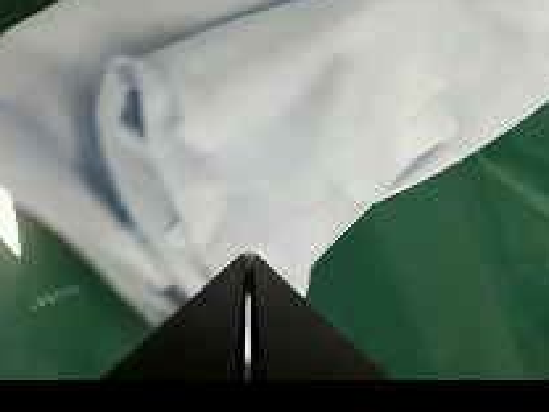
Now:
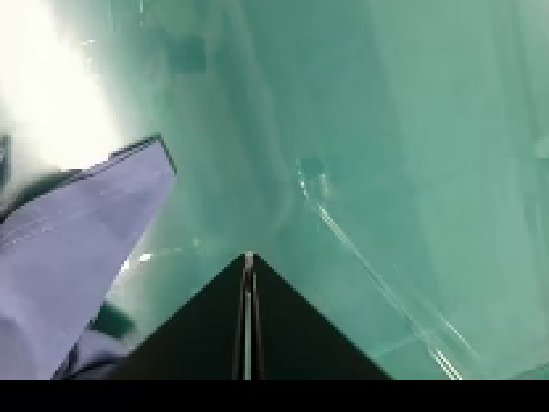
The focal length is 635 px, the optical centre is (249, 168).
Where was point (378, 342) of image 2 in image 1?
out of view
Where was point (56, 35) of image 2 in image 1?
out of view
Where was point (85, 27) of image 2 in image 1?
out of view
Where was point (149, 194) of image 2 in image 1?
out of view
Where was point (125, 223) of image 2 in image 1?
out of view
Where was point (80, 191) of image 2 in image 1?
out of view
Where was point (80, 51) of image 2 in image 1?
out of view
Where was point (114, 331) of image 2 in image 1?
out of view
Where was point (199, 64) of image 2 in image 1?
out of view
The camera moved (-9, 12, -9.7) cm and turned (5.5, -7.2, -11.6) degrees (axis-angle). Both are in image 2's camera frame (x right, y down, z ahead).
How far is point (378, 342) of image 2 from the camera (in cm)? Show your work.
Same point in image 1: out of view, so can't triangulate
Depth by eye ≈ 47.9 cm
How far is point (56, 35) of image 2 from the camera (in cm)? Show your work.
Same point in image 1: out of view, so can't triangulate
Depth by eye ≈ 37.9 cm
